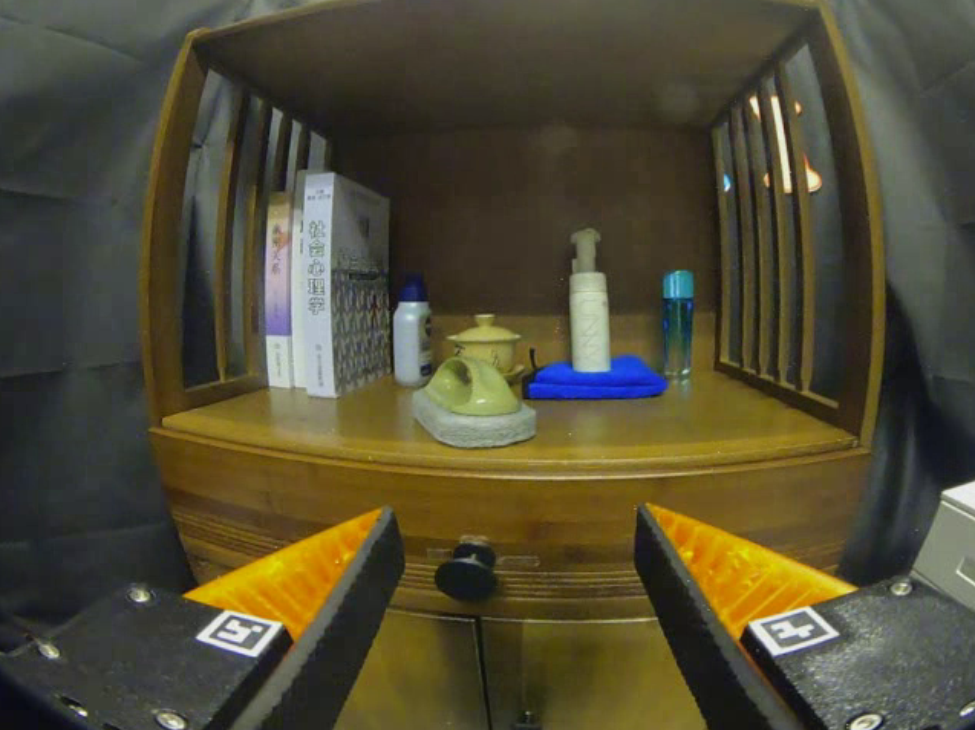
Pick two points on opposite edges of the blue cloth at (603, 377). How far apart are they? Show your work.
Actual span ~ 12.6 cm
Edges: (534, 377), (661, 377)
Span in the image = 661 - 534 = 127 px
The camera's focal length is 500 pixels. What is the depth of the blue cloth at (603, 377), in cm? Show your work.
Distance = focal length * actual span / span in the image = 500 * 12.6 / 127 = 49.6 cm
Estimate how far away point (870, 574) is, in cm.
79.5
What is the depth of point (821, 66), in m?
0.298
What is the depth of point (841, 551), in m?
0.267
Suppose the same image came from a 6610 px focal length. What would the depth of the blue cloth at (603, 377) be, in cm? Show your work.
Distance = focal length * actual span / span in the image = 6610 * 12.6 / 127 = 655.8 cm
